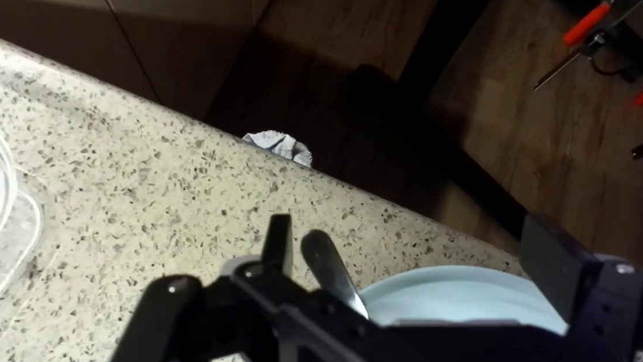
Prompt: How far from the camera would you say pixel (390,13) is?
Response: Around 53.6in

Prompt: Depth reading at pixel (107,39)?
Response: Around 23.1in

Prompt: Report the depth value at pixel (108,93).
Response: Around 10.9in

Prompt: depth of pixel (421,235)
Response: Around 10.7in

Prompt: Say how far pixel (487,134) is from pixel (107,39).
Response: Around 41.0in

